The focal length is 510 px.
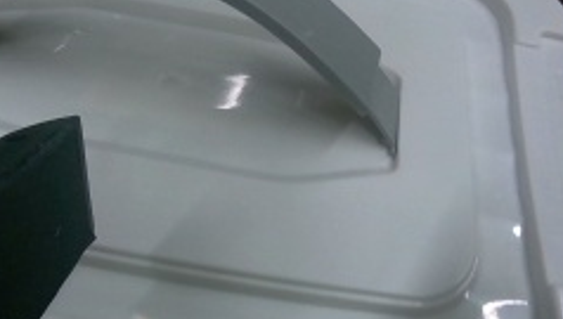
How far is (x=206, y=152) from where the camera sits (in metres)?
0.133

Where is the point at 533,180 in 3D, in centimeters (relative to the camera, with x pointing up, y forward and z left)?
(-0.6, 13.5, -6.7)

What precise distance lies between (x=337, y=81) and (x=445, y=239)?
4.7 centimetres

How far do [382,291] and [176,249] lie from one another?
48 mm

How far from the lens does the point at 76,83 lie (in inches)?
5.54

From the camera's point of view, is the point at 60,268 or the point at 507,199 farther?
the point at 507,199

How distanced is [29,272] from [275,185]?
0.224 feet

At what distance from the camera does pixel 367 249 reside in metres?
0.123

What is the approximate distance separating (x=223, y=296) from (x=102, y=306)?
0.025 metres

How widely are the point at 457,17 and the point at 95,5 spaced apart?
0.118 meters

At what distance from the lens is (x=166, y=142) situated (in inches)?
5.27

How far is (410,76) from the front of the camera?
0.154m

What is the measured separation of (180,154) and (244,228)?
0.085 feet

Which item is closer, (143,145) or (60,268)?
(60,268)

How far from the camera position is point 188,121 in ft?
0.451

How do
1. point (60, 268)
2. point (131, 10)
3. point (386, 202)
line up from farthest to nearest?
point (131, 10)
point (386, 202)
point (60, 268)

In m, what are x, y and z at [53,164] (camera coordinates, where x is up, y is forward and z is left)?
(-0.001, 0.074, 0.033)

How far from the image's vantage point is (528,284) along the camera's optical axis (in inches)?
4.83

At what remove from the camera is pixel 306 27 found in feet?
0.381

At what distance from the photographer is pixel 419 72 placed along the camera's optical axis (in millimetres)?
155

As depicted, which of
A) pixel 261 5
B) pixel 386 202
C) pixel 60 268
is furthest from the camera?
pixel 386 202

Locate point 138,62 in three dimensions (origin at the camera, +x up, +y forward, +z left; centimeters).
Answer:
(2.8, 14.6, 4.1)

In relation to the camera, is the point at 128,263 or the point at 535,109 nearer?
the point at 128,263
